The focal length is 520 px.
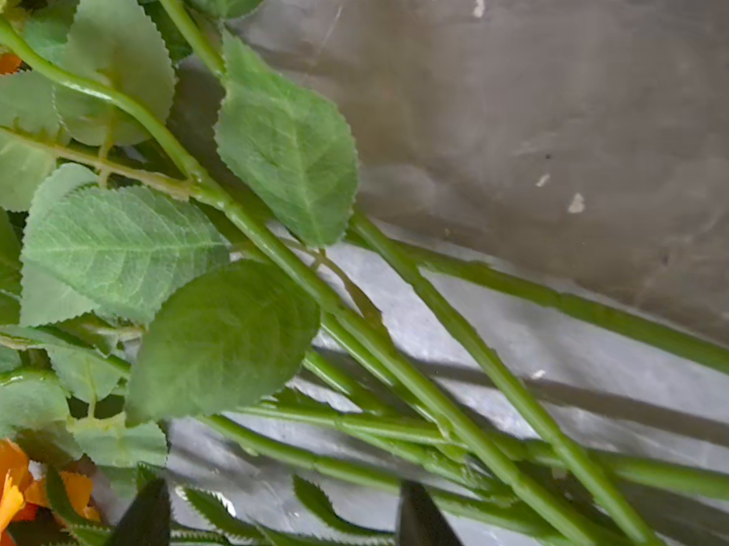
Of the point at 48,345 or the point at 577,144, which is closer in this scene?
the point at 577,144

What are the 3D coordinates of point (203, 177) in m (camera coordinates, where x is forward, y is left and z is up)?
(0.127, 0.041, 0.023)

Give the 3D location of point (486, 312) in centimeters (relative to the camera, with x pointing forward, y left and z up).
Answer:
(15.5, -3.2, -0.9)

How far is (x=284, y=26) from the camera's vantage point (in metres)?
0.15

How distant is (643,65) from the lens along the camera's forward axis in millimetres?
131

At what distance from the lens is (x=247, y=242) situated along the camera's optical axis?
136 millimetres

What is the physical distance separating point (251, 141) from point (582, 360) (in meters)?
0.10

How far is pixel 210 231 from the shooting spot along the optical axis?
131 millimetres

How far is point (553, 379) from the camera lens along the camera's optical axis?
0.15 metres

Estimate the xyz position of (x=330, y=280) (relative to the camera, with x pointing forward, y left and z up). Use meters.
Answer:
(0.163, 0.011, -0.001)

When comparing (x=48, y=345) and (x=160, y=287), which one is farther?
(x=48, y=345)

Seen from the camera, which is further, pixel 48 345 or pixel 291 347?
pixel 48 345

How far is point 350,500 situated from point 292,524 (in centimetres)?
2.5

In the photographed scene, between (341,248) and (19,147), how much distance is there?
0.10m

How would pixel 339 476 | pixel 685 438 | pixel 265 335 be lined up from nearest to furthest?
1. pixel 265 335
2. pixel 685 438
3. pixel 339 476

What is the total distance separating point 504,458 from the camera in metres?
0.14

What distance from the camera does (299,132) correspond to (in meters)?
0.12

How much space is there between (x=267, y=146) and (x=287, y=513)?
12.8 centimetres

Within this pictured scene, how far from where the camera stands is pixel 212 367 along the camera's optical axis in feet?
0.40

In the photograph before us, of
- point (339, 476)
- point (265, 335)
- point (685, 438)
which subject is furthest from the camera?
point (339, 476)

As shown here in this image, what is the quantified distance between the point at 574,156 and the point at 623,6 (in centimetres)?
3.4

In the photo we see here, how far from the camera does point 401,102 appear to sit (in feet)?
0.48

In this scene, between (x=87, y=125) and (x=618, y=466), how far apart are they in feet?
0.51
